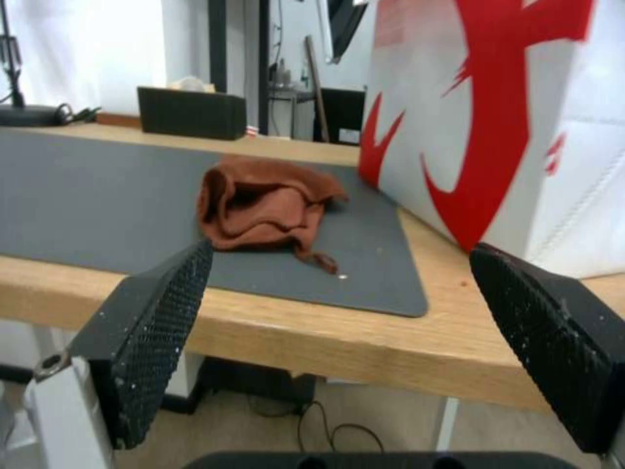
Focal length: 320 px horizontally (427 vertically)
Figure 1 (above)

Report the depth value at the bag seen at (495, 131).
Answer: 290 mm
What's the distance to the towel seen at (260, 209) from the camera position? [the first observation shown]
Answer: 304 mm
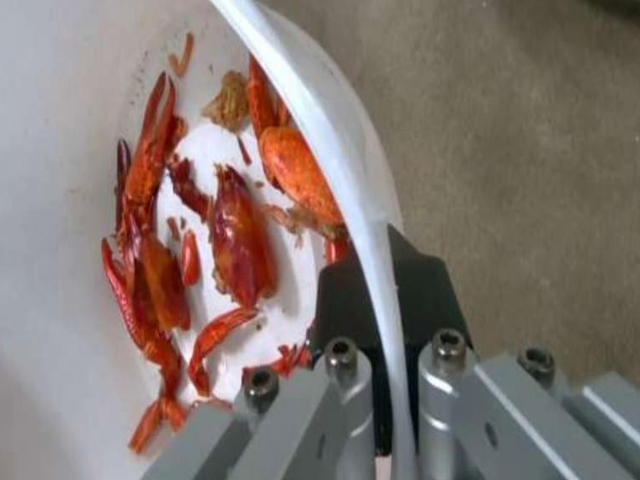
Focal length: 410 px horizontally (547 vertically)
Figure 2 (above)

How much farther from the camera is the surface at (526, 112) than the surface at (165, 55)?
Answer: 491 mm
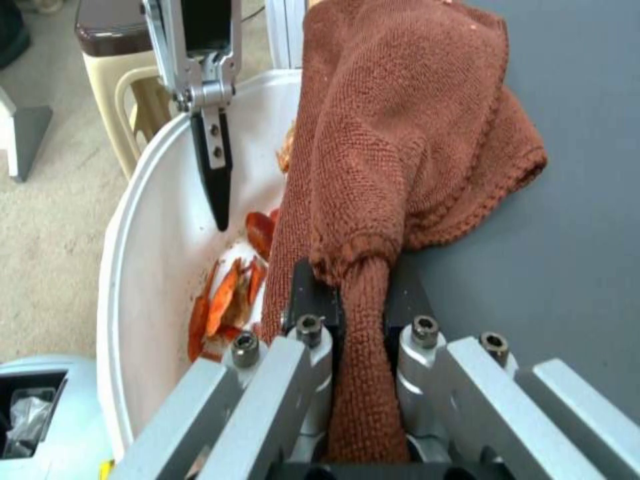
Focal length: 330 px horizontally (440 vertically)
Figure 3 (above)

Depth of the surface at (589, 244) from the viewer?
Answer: 149 mm
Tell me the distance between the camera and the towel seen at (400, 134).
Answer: 141 mm
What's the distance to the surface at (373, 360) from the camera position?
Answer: 95 mm
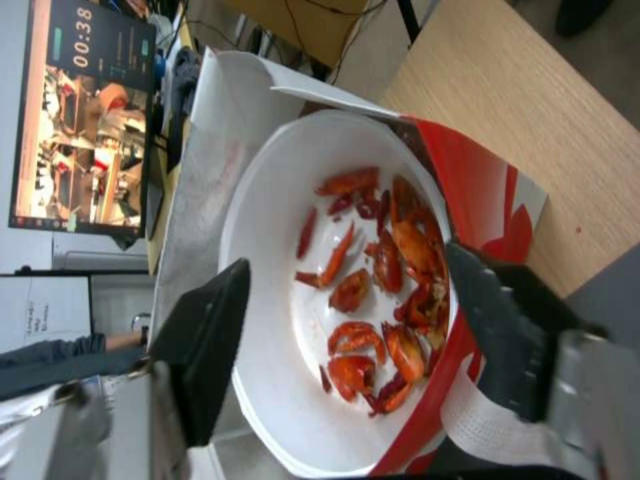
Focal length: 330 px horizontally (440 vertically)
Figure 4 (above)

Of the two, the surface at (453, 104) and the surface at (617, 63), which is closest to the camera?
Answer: the surface at (453, 104)
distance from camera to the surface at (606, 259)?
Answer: 325 mm
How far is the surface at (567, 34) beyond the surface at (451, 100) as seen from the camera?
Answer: 553 mm
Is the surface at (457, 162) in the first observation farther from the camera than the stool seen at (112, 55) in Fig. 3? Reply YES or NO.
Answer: NO
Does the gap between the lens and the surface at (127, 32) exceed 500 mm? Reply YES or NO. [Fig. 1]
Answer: YES
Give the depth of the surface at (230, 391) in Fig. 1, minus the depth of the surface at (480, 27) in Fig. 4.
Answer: 828 mm
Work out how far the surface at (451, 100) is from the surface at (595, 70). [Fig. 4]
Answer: 858 mm
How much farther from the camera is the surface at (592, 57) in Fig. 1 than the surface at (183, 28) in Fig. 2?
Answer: 40 mm
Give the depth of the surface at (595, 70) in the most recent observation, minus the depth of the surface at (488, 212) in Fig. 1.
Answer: 663 mm
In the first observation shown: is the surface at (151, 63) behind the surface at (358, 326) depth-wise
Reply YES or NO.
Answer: YES
